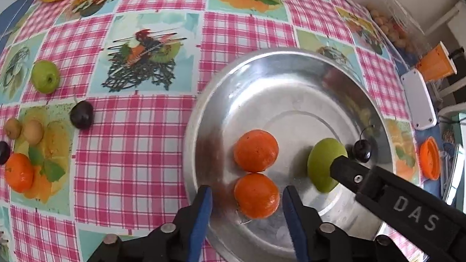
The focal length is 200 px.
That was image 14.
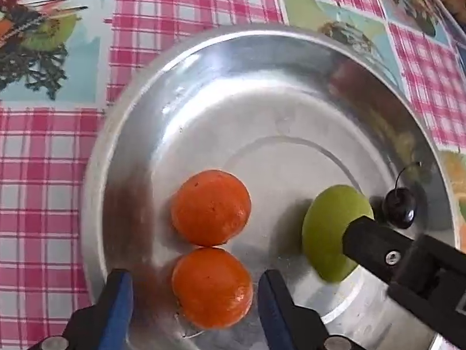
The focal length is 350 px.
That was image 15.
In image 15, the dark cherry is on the right.
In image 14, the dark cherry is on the right.
